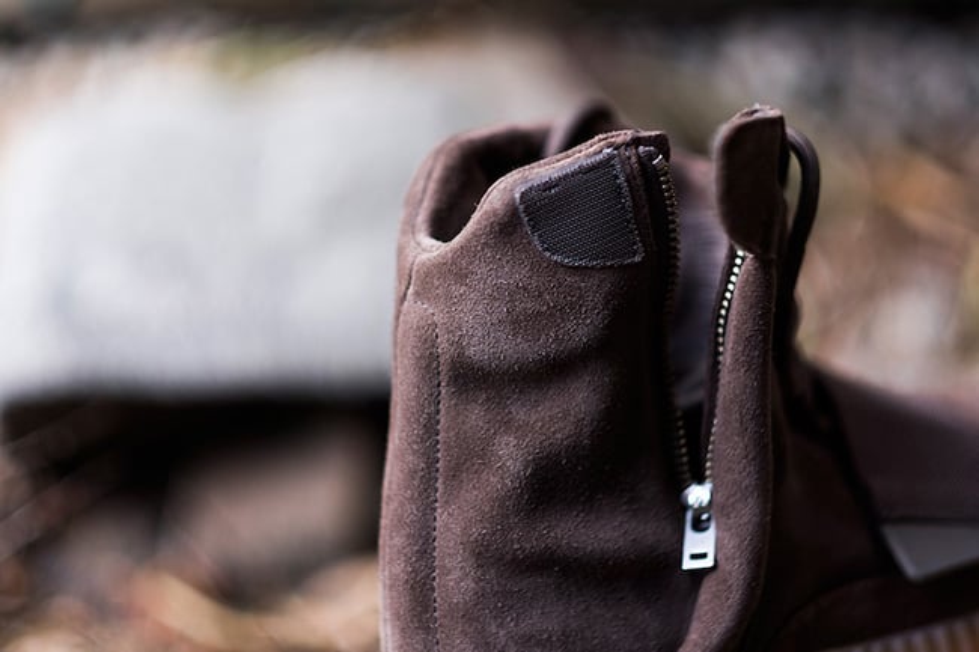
need width of the black webbing patch at 583,214
Measure in cm. 3.7 centimeters
Looking at the picture, what's the actual width of the zipper pull tab? Measure in cm. 0.9 centimeters
Determine the length of the zipper pull tab. Measure in cm. 2.7 centimeters
What would the metal zipper at 683,444 measure tip to tip? Measure in cm. 12.8 centimeters
